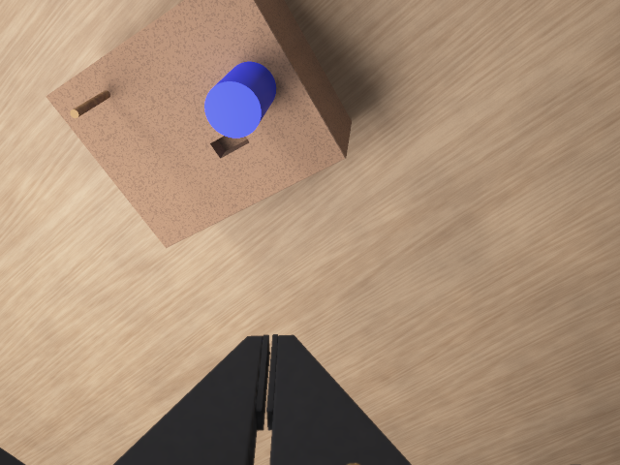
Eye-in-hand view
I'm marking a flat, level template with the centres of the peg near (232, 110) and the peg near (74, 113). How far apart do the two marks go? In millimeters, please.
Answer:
92
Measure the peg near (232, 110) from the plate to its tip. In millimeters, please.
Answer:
46
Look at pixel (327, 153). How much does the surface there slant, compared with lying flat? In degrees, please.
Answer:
0
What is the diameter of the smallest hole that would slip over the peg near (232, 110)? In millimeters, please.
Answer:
30
